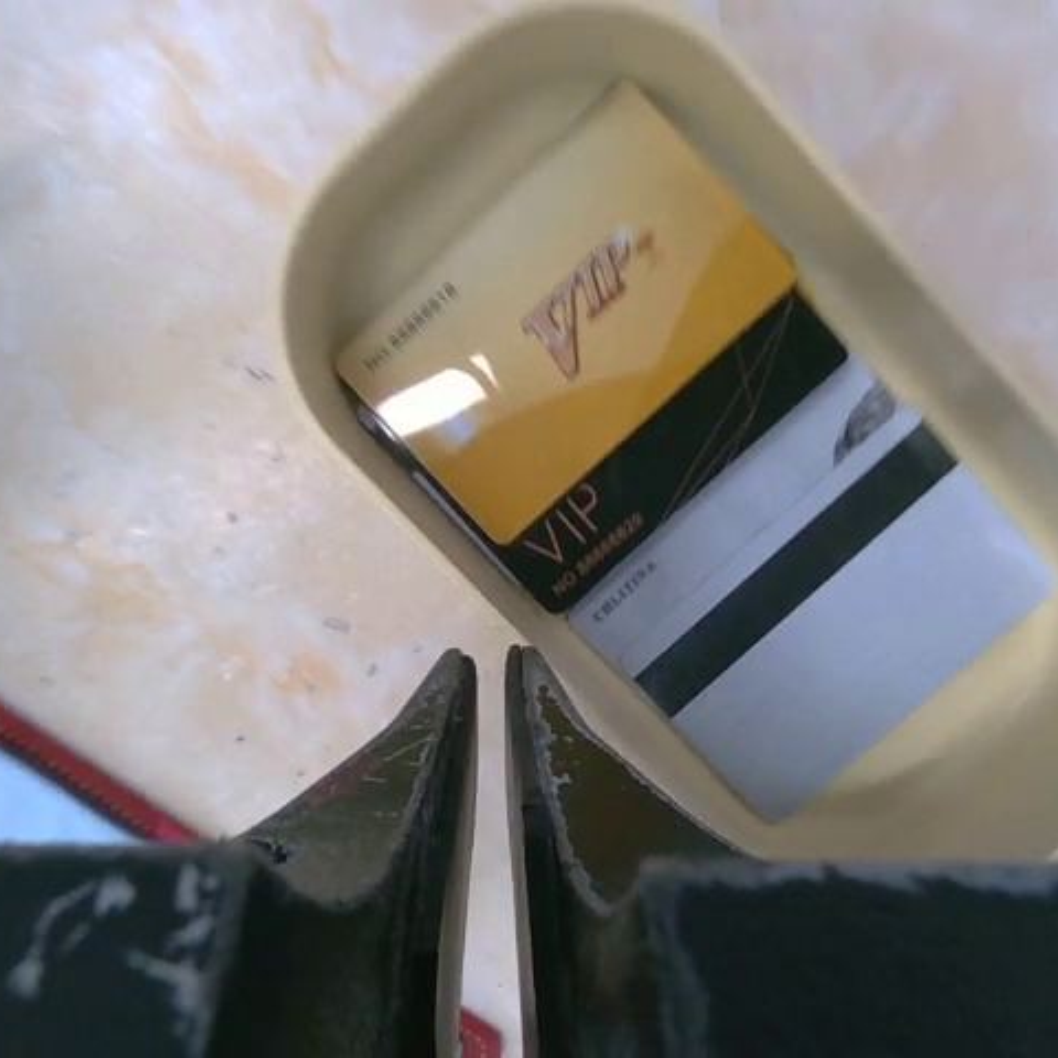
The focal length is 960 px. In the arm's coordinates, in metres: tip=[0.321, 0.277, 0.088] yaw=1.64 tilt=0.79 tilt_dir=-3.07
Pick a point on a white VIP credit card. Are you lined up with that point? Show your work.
White VIP credit card: pixel (843, 571)
Where the gripper would land if lowered vertically: (496, 604)
Gap right in the picture ≈ 0.079 m
Gap up in the picture ≈ 0.008 m
Picture right, in the arm's axes = (cos(yaw), sin(yaw)) = (cos(1.64), sin(1.64)) = (-0.069, 0.998)
Picture up, in the arm's axes = (-sin(yaw), cos(yaw)) = (-0.998, -0.069)
Move = gap right · picture right + gap up · picture up = 0.079 · (-0.069, 0.998) + 0.008 · (-0.998, -0.069) = (-0.013, 0.078) m
Target = tip + move = (0.321, 0.277) + (-0.013, 0.078) = (0.308, 0.355) m
Distance to move = √((-0.013)² + 0.078²) = 0.079 m
Lined up (within 0.02 m)? 0.079 ≥ 0.02, so no
